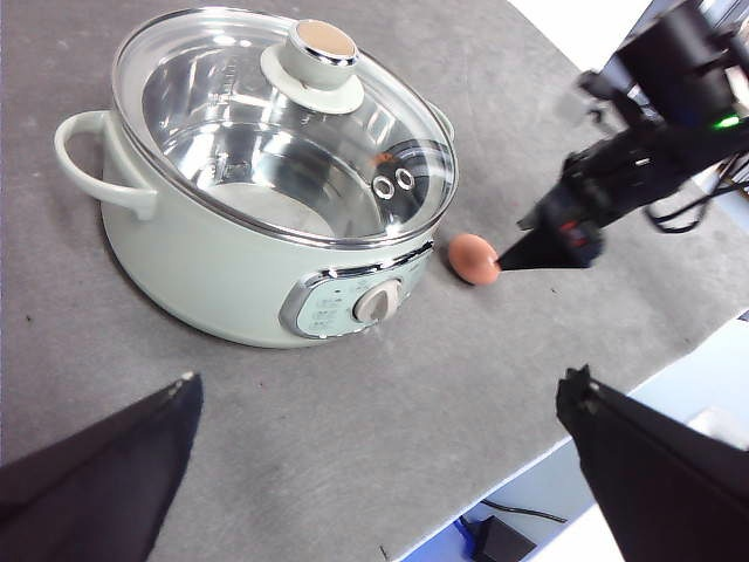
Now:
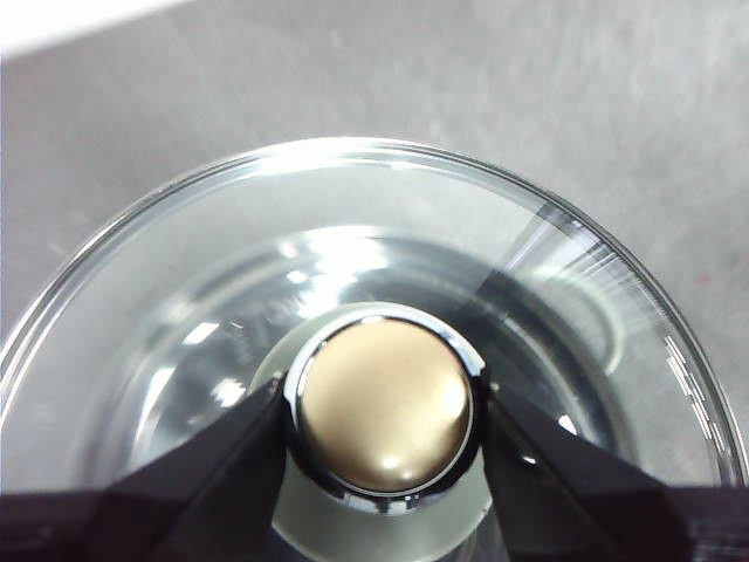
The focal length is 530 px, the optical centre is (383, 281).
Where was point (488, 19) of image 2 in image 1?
[403, 29]
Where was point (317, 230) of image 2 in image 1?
out of view
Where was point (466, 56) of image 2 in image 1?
[384, 42]
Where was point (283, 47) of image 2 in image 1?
out of view
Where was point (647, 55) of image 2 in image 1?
[504, 86]
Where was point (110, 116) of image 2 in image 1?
out of view
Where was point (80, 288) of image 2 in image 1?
out of view
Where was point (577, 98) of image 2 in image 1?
[454, 90]
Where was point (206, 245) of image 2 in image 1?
out of view
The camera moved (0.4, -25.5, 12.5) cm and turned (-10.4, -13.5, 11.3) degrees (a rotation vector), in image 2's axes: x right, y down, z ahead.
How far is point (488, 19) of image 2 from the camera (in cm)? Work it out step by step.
In image 1: (403, 29)
Lens distortion: small
With the camera's turn undone = (403, 29) rotated by (10.4, 13.5, -11.3) degrees = (472, -123)
Shift in y = -123 - 19 = -142 px
Pixels from centre = -123 - 281 = -404 px
Depth = (focal length * move down - pixels from centre * move ahead) / shift = (530 * (-25.5) - (-404) * 12.5) / (-142) = (-13515 - (-5050)) / (-142) = -8465 / (-142) = 59.6 cm
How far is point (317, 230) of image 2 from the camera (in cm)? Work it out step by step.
In image 1: out of view, so can't triangulate
Depth by eye ~ 20.1 cm
